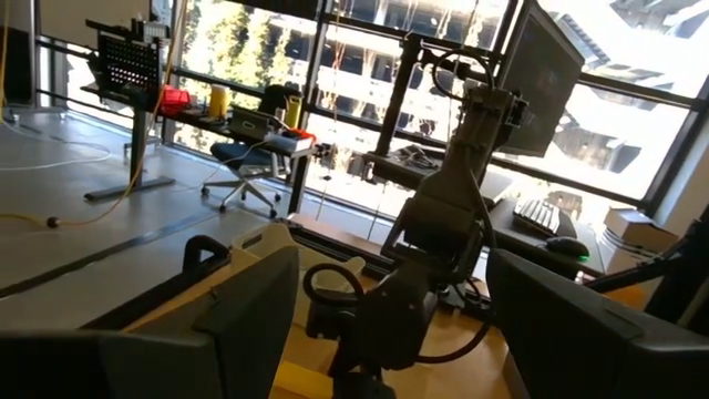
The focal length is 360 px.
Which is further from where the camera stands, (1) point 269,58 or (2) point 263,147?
(1) point 269,58

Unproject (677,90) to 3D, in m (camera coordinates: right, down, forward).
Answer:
(2.567, -0.908, 2.847)

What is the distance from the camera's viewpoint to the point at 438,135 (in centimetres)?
315.7

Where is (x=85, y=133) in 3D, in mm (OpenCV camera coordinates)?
(-2922, -750, 3809)

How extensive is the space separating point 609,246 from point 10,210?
437.6cm

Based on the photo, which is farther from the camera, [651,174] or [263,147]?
[651,174]

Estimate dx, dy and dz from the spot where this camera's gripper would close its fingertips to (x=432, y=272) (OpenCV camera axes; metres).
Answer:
(0.065, 0.050, 0.249)

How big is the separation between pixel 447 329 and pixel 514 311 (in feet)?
1.95

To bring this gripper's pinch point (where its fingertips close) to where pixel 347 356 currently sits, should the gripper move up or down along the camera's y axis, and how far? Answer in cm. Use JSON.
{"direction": "down", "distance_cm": 13.6}

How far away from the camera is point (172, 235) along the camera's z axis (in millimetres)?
2433

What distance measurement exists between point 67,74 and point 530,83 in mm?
4699

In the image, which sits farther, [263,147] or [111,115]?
[111,115]

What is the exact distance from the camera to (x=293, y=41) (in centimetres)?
340.9

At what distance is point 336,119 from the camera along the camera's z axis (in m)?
3.47

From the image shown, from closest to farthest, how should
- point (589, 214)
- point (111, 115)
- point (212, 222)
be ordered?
point (212, 222), point (589, 214), point (111, 115)

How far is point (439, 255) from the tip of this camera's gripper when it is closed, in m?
0.28

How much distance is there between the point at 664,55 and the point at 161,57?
3.69 m

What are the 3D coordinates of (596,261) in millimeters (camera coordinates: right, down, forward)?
(672, 162, 998)

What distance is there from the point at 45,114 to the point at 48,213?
2341mm

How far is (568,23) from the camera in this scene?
2.92 m

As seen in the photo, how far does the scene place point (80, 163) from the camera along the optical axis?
318.8 cm

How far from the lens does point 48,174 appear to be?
281.9 centimetres

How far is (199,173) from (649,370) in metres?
3.98

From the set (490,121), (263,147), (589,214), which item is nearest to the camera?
(490,121)

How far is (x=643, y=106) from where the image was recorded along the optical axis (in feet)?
9.77

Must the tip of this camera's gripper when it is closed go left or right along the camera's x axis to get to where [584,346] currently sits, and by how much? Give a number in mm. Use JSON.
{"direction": "right", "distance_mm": 31}

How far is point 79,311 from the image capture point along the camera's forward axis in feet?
5.25
